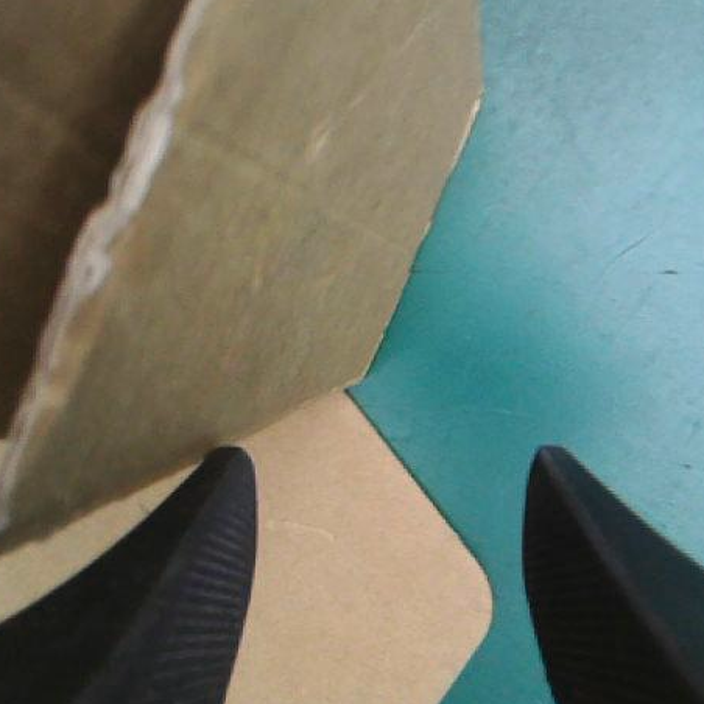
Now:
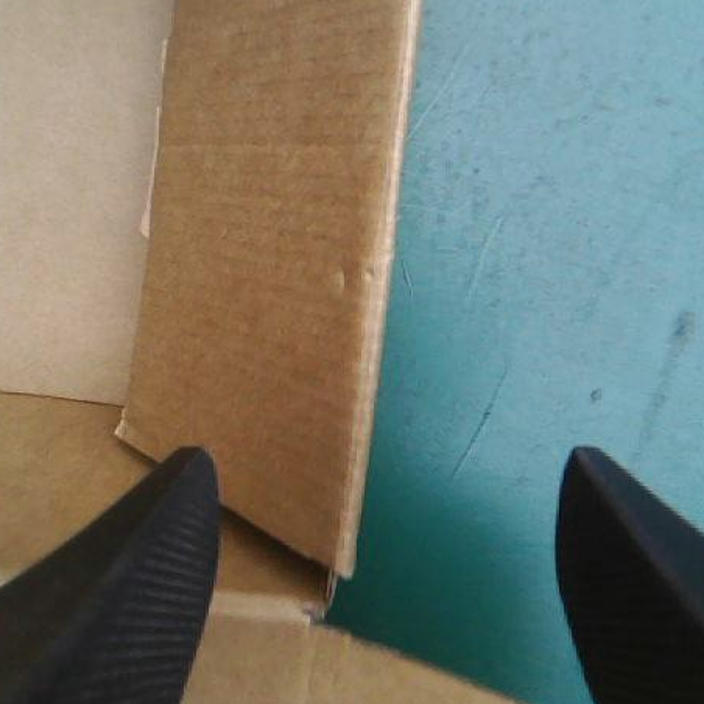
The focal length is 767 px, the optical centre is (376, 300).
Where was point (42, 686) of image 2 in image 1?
on the gripper
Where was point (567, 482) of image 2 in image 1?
on the gripper
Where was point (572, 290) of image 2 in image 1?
out of view
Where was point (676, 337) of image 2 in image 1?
out of view
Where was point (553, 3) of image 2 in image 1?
out of view
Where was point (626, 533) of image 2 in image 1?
on the gripper
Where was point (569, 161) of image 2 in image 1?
out of view
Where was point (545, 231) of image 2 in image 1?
out of view
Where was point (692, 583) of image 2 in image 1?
on the gripper
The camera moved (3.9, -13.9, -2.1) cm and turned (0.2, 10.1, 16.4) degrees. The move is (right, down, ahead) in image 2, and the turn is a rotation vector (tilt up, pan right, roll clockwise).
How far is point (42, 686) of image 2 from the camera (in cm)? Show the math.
In image 1: it moves with the camera, so can't triangulate
Estimated depth ≈ 6.3 cm
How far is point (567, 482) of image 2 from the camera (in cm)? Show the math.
In image 1: it moves with the camera, so can't triangulate
Estimated depth ≈ 11.6 cm
